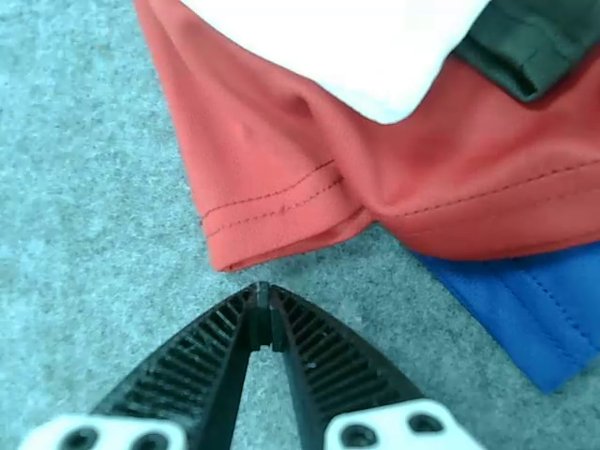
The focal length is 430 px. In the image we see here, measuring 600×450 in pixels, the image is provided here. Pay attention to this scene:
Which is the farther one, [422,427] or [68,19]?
[68,19]

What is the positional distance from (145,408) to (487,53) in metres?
0.128

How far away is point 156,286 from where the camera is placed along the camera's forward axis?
14.5 cm

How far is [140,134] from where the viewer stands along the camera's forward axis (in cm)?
15.2

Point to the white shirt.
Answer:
(376, 46)

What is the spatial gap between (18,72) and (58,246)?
68 millimetres

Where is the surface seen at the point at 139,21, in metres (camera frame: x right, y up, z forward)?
(-0.054, 0.072, 0.153)

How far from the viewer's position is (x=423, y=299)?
0.137 meters

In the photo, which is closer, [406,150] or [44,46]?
[406,150]

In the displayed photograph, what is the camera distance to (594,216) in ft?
0.375

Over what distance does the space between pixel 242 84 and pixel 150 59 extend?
3.9cm

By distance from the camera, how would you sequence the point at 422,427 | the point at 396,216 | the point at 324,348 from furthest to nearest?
the point at 396,216
the point at 324,348
the point at 422,427

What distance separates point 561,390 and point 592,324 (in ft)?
0.075

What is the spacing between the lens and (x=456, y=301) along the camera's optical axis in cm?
13.6

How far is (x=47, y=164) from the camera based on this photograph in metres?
0.154

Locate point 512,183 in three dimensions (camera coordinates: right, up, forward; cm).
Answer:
(6.0, 1.1, 11.5)

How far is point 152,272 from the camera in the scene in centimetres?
14.6

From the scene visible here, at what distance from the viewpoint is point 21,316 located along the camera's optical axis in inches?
5.87
